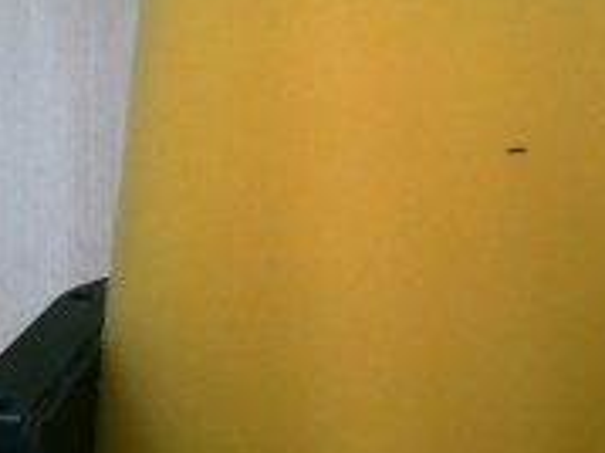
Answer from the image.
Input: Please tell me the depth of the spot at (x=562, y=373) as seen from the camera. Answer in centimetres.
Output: 7.3 cm
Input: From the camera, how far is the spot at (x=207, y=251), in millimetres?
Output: 74 mm
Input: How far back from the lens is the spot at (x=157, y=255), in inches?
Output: 3.0 in
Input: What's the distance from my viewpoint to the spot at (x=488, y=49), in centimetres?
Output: 7.4 cm
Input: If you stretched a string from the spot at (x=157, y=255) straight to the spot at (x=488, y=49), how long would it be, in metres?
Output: 0.039 m
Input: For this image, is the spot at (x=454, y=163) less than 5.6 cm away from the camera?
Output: no
